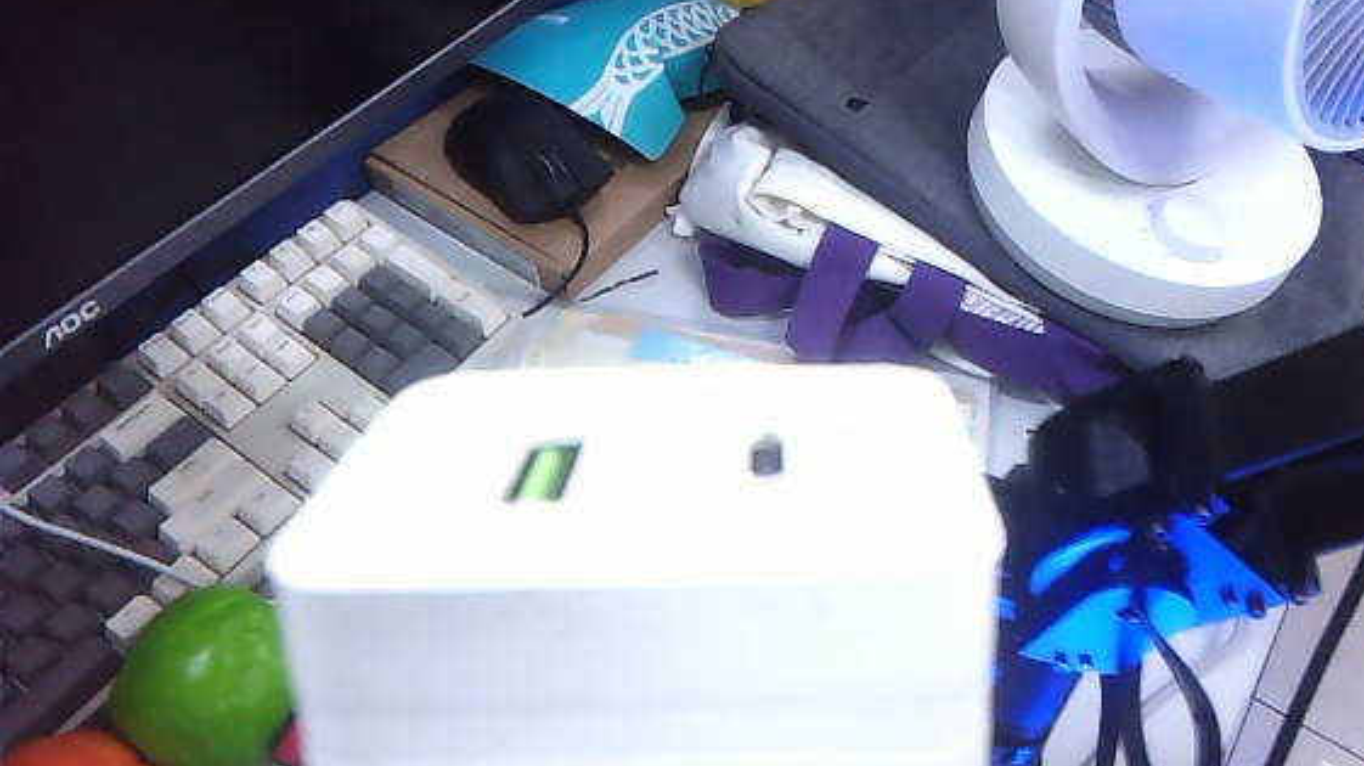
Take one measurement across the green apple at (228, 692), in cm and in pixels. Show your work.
Real span: about 6.8 cm
Edges: (134, 647), (285, 719)
Apparent span = sqrt((285 - 134)^2 + (719 - 647)^2) = 167 px
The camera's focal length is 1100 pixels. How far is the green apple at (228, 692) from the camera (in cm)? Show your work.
Distance from the camera = focal length * real span / apparent span = 1100 * 6.8 / 167 = 44.8 cm
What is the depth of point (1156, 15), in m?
0.50
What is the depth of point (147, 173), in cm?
43.1
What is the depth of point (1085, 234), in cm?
59.5
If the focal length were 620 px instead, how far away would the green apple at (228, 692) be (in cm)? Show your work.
Distance from the camera = focal length * real span / apparent span = 620 * 6.8 / 167 = 25.2 cm
